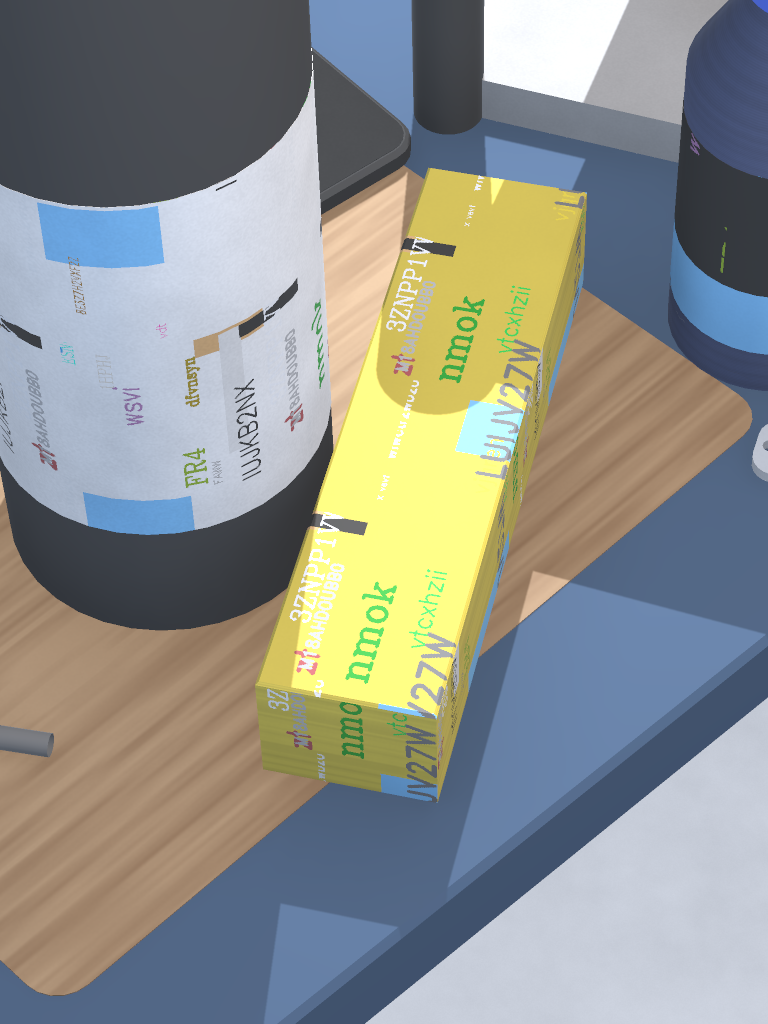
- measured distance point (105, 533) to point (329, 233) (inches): 6.1
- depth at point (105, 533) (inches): 29.4
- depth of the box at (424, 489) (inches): 29.7
